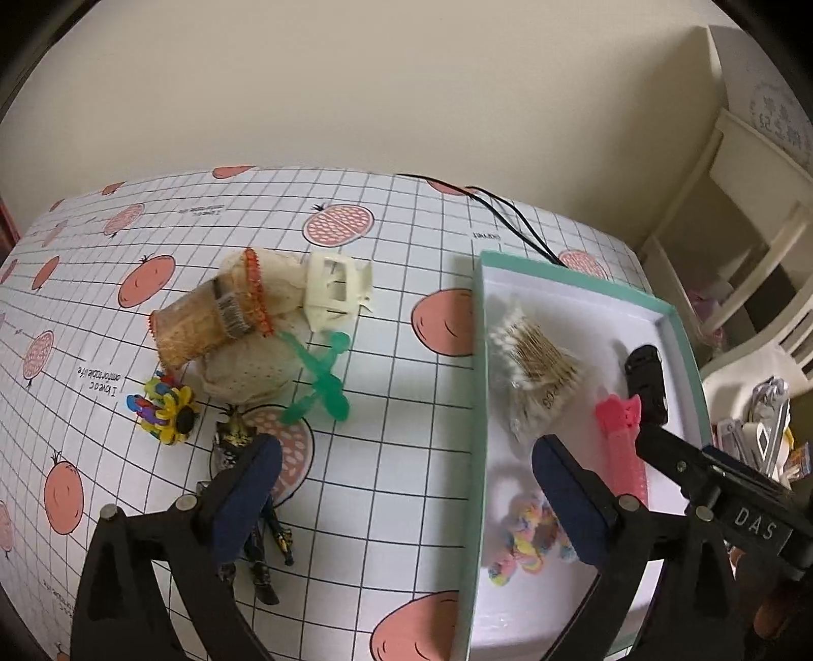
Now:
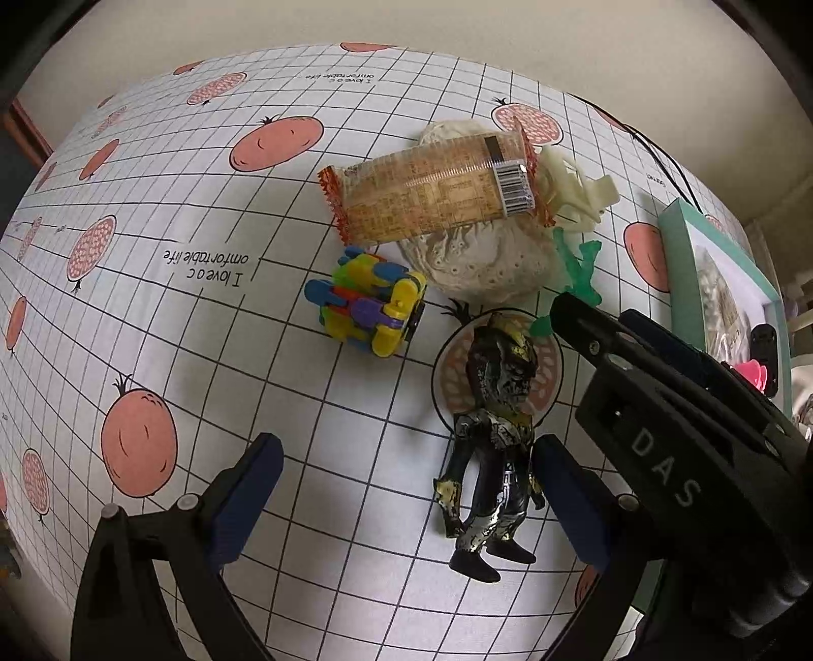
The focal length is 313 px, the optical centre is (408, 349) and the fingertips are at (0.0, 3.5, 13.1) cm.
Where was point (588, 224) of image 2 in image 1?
[353, 314]
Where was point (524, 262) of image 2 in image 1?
[253, 369]
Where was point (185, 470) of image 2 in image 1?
[87, 515]
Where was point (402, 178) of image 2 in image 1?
[178, 319]
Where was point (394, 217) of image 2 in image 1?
[175, 349]
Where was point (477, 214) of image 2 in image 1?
[213, 340]
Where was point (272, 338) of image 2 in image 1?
[128, 432]
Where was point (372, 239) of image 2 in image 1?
[168, 364]
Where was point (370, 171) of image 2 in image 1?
[165, 315]
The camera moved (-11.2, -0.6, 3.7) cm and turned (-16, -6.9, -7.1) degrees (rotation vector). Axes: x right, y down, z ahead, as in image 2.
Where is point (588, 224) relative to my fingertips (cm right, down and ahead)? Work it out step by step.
Match in image 1: (353, 314)
Lens distortion: too large to triangulate
Depth by eye: about 14.9 cm
Right of the camera: about 10.5 cm
Down from the camera: about -7.3 cm
From the fingertips = (right, down, depth) - fingertips = (10.5, -7.3, 14.9) - (0.0, 3.5, 13.1) = (10.5, -10.8, 1.8) cm
Between the fingers? no
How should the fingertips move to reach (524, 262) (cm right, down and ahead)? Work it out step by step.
Match in image 1: (253, 369)
Lens distortion: too large to triangulate
Depth by eye: about 12.4 cm
Right of the camera: about 5.0 cm
Down from the camera: about -3.7 cm
From the fingertips = (right, down, depth) - fingertips = (5.0, -3.7, 12.4) - (0.0, 3.5, 13.1) = (5.0, -7.2, -0.7) cm
Between the fingers? no
